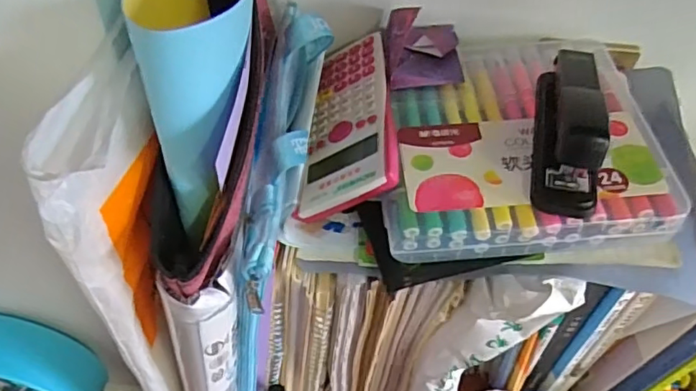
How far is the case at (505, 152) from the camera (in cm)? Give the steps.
Edge pixels: (382, 198), (688, 198)
Physical size ≈ 22.1 cm
Size in pixels = 688 - 382 = 306 px
Focal length ≈ 570 px
Distance = focal length * physical size / size in pixels = 570 * 22.1 / 306 = 41.2 cm
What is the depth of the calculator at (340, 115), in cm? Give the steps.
Edge pixels: (377, 32), (343, 210)
Physical size ≈ 13.2 cm
Size in pixels = sqrt((377 - 343)^2 + (210 - 32)^2) = 181 px
Distance = focal length * physical size / size in pixels = 570 * 13.2 / 181 = 41.6 cm
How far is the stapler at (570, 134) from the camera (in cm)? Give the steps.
Edge pixels: (576, 50), (566, 217)
Physical size ≈ 10.8 cm
Size in pixels = sqrt((576 - 566)^2 + (217 - 50)^2) = 167 px
Distance = focal length * physical size / size in pixels = 570 * 10.8 / 167 = 36.9 cm
